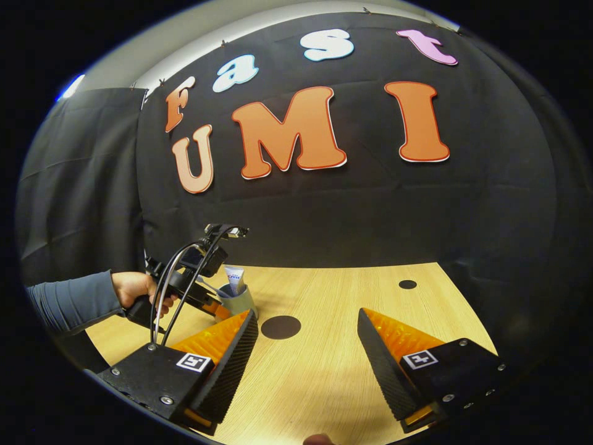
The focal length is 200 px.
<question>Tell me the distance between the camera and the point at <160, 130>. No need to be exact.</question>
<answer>approx. 74cm</answer>
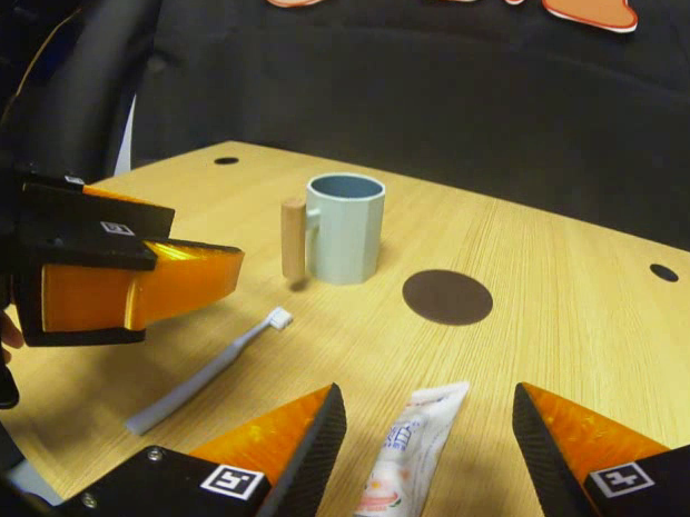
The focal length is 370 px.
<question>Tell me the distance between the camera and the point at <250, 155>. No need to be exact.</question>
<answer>approx. 71cm</answer>
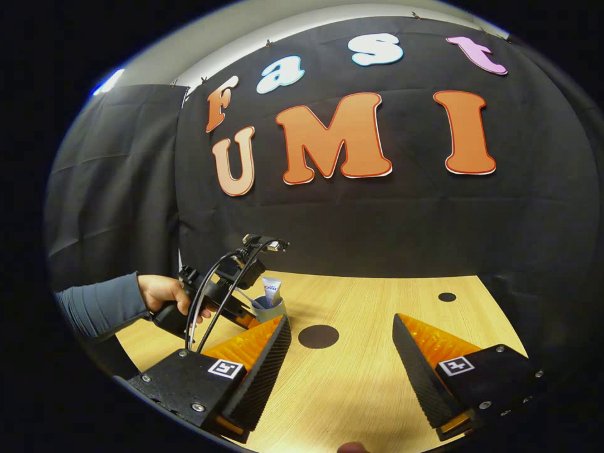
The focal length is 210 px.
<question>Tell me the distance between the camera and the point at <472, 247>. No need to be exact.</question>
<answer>approx. 42cm</answer>
